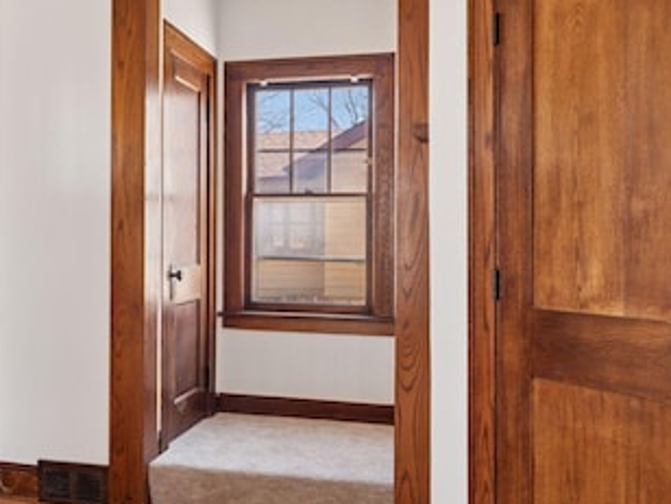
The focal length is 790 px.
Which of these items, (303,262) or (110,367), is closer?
(110,367)

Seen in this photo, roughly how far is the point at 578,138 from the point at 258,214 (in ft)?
8.96

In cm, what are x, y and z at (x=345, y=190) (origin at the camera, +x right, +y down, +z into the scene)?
(5, -35, 456)

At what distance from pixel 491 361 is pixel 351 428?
2.05 metres

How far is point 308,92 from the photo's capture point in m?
4.60

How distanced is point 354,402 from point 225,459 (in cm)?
108

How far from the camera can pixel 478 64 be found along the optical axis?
2386 millimetres

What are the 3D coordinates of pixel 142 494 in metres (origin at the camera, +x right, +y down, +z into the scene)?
(-0.84, 1.05, 3.37)

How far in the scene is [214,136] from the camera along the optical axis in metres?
4.51

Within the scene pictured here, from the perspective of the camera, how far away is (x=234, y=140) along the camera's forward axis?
459 cm

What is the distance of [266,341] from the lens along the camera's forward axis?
15.0 feet

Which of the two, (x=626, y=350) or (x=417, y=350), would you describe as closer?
(x=626, y=350)

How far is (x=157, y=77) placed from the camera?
3.51 m

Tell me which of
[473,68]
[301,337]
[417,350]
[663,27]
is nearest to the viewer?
[663,27]

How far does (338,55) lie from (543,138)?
2418 mm

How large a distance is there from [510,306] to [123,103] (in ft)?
6.30

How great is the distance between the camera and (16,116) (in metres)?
3.44

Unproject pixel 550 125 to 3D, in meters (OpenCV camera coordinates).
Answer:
(0.57, -0.34, 2.22)

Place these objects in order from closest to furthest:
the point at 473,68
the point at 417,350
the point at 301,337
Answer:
1. the point at 473,68
2. the point at 417,350
3. the point at 301,337

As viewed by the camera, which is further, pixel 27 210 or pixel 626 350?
pixel 27 210

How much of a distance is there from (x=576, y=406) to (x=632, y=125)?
73 cm

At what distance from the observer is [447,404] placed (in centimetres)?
252

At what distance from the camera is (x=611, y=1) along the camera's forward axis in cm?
206
